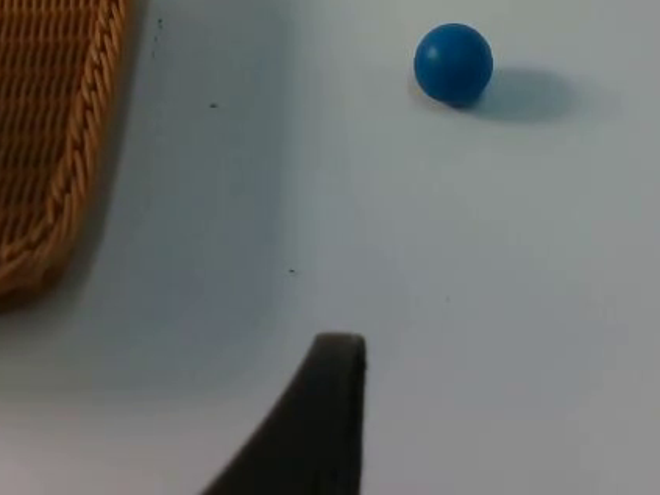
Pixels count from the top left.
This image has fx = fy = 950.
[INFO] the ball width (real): 4 centimetres.
